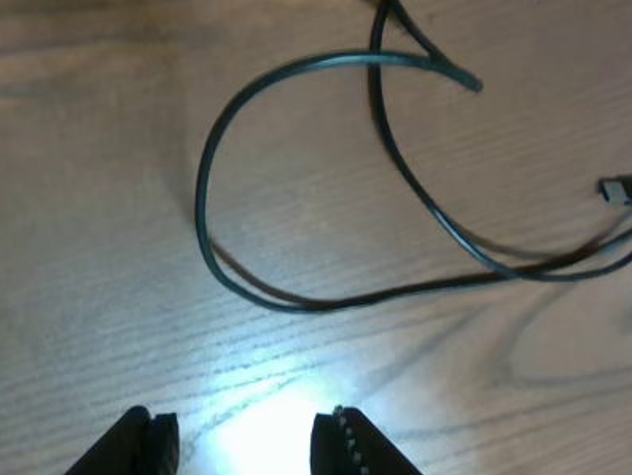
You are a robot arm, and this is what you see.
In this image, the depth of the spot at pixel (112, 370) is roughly ten inches.
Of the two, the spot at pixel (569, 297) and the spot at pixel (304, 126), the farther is the spot at pixel (569, 297).
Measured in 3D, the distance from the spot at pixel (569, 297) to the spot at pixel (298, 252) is seven inches.
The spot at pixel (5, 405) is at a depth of nine inches.
